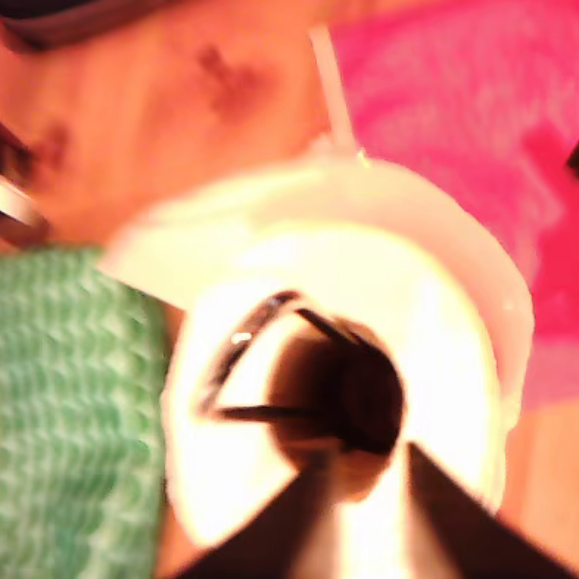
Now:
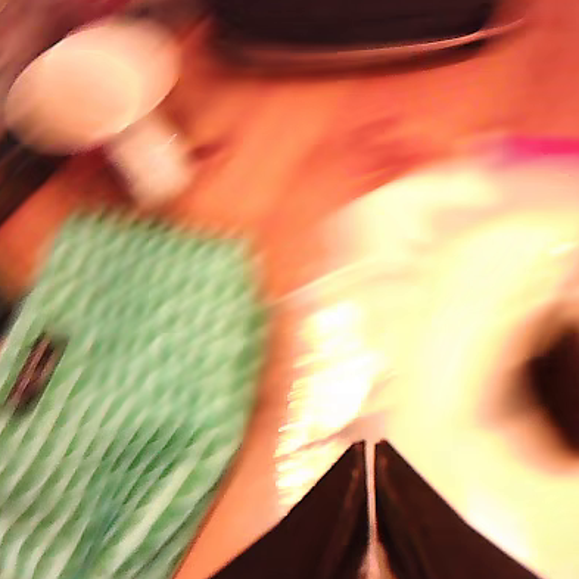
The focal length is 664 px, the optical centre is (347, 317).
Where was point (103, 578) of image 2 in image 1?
out of view
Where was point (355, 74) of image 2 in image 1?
[164, 6]
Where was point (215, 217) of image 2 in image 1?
[76, 216]
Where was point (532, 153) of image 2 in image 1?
[370, 37]
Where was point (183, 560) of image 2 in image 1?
[157, 554]
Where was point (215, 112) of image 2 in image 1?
[37, 101]
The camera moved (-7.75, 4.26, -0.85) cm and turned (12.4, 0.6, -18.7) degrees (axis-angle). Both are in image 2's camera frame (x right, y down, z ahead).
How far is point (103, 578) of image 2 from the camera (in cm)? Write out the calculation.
Same point in image 1: out of view, so can't triangulate
Depth by eye ≈ 31.6 cm
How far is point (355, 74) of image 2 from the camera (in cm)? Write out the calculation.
Same point in image 1: (164, 6)
Lens distortion: small
Without the rotation = (164, 6) rotated by (-12.4, -0.6, 18.7) degrees = (250, 126)
Shift in x = 250 - 355 = -105 px
Pixels from centre = 250 - 347 = -97 px
Depth = (focal length * move right - pixels from centre * move ahead) / shift = (664 * (-7.75) - (-97) * (-0.85)) / (-105) = (-5146 - 82.45) / (-105) = -5228.45 / (-105) = 49.8 cm
